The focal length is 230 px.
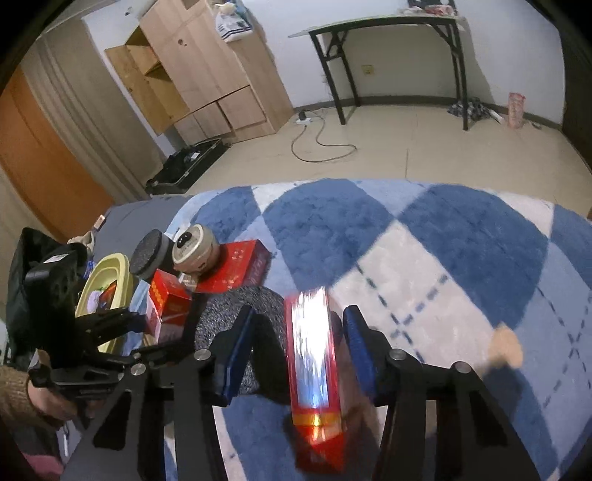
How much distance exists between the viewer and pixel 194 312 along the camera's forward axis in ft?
0.462

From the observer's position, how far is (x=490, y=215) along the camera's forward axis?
0.099 m

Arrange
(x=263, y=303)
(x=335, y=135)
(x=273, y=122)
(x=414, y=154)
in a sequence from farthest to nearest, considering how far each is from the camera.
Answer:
1. (x=273, y=122)
2. (x=335, y=135)
3. (x=414, y=154)
4. (x=263, y=303)

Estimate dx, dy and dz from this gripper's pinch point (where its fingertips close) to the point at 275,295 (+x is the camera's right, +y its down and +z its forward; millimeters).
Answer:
(-15, -12, 0)

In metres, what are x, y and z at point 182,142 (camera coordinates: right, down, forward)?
(-1.193, -1.142, 1.923)

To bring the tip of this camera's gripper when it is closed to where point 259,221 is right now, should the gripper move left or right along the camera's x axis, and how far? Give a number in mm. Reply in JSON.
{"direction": "left", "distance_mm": 33}

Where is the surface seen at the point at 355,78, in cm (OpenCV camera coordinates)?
(40.9, -127.2, 126.0)

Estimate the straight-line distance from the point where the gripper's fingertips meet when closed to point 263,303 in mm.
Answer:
23

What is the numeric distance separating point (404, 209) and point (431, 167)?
89.5cm

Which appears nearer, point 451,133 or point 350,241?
point 350,241

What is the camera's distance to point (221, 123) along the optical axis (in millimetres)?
1582

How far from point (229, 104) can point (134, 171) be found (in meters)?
1.103

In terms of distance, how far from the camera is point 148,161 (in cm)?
175.2

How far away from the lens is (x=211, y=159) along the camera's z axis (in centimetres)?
165.3

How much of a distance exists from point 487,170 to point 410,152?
379mm

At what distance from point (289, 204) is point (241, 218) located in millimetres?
46

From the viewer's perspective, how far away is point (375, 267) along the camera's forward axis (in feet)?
0.391

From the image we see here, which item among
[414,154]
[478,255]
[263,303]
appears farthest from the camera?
[414,154]

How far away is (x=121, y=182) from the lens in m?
1.554

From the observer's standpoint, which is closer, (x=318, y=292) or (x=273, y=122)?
(x=318, y=292)

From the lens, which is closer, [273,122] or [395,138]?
[395,138]

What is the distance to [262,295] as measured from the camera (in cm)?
13.2

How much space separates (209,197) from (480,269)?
0.259 metres

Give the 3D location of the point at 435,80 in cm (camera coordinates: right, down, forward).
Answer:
(91.5, -116.6, 99.4)

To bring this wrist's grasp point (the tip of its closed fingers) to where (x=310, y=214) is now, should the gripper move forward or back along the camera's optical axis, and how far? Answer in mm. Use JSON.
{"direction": "forward", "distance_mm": 29}

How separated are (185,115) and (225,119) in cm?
47.1

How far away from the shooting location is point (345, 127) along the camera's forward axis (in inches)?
48.93
